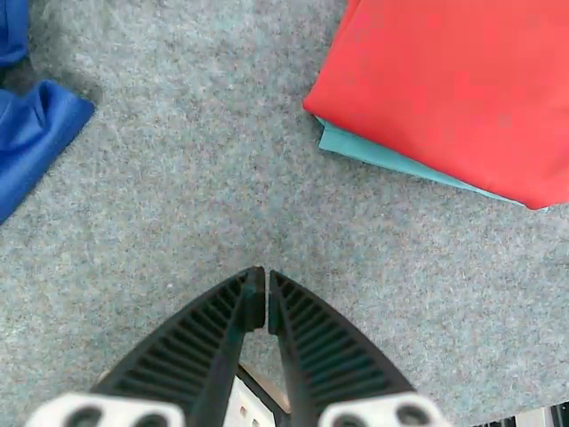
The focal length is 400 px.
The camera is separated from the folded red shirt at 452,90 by 213 mm.
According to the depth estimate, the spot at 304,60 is 238 mm from the camera.
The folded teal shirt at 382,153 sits 227 mm from the camera.
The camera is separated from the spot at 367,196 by 252 mm.
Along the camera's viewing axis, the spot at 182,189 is 236 mm out.
